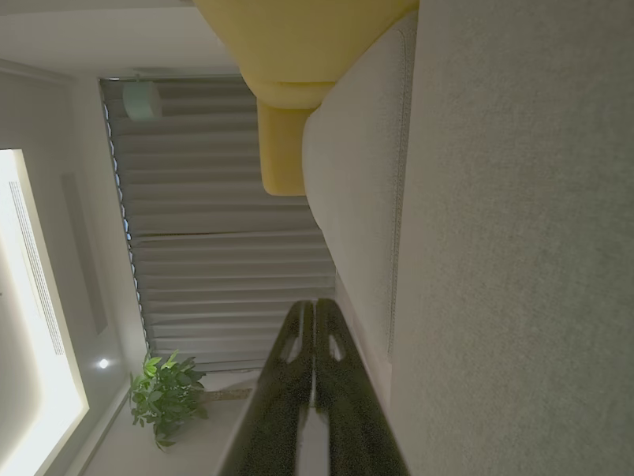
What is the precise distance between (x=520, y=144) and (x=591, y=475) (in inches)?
5.83

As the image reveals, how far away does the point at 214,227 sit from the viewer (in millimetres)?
3891

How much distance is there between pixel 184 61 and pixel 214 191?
1266 millimetres

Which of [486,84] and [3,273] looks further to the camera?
[3,273]

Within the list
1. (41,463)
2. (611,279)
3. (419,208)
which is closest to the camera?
(611,279)

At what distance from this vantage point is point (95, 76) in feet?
11.275

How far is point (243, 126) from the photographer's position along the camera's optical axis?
370.1cm

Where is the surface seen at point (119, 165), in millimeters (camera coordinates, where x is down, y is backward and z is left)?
(-683, -3725, 1869)

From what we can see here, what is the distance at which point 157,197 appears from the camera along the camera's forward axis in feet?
12.492

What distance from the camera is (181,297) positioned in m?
4.034

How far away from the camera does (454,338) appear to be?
0.843 feet

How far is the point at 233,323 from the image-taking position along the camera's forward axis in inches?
162.59

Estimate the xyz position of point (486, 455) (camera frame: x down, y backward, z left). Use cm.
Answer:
(12.6, -21.3, -9.9)

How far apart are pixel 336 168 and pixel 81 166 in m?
3.431

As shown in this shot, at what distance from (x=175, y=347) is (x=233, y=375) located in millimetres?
712

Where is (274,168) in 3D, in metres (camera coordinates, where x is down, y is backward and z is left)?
(-0.503, -2.919, 0.315)

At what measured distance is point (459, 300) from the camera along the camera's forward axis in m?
0.252

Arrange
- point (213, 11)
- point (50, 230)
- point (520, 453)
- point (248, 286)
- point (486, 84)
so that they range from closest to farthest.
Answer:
1. point (520, 453)
2. point (486, 84)
3. point (213, 11)
4. point (50, 230)
5. point (248, 286)

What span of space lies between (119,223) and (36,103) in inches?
46.92

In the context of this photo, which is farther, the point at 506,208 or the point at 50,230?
the point at 50,230

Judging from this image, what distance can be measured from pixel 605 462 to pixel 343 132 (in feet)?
2.612

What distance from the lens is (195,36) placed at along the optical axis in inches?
84.79

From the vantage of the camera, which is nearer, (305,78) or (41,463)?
(305,78)
